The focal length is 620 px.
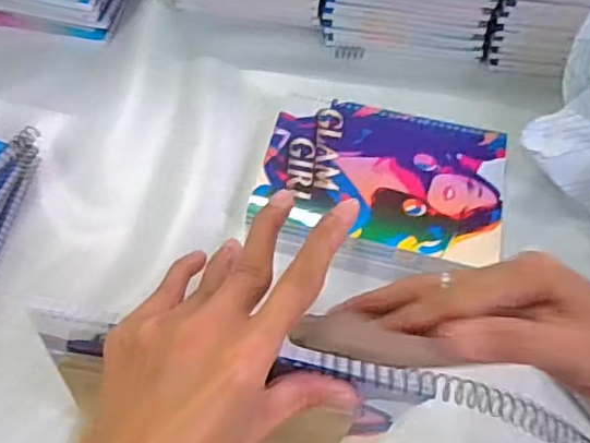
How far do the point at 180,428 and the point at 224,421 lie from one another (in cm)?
1.8

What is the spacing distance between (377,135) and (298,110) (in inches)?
2.94

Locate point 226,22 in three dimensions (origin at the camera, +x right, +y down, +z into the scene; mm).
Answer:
(-75, -207, 649)

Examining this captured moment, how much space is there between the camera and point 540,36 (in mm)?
623

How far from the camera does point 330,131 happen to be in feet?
1.841

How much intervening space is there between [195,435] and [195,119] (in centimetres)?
38.5

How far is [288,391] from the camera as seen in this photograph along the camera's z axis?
0.934 feet

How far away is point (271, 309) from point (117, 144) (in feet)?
1.165

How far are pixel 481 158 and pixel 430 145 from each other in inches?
1.71

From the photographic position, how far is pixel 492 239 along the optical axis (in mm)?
510

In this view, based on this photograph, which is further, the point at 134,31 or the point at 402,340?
the point at 134,31

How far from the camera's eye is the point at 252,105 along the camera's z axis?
1.954 feet

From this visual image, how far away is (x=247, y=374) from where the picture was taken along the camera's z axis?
0.248 m

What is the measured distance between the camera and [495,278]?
0.313 m

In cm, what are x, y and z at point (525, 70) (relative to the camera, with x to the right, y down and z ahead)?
(21.7, -14.5, 64.0)

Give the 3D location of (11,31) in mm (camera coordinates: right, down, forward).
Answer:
(-304, -203, 633)

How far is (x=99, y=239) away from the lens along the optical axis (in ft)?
1.610

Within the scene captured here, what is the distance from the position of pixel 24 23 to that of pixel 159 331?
524 millimetres

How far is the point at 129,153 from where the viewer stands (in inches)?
21.67
